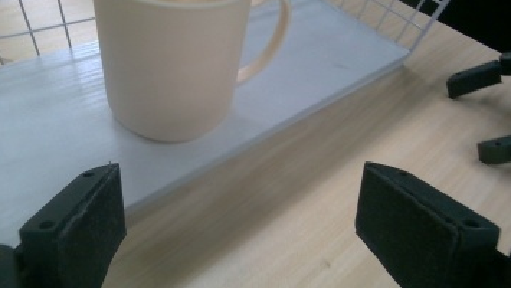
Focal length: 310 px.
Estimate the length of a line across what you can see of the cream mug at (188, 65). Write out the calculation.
Actual span ≈ 10.4 cm
Edge pixels: (102, 65), (265, 65)
Apparent span = 265 − 102 = 163 px
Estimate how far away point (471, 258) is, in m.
0.063
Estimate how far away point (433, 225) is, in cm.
6.9
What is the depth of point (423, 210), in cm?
7.1
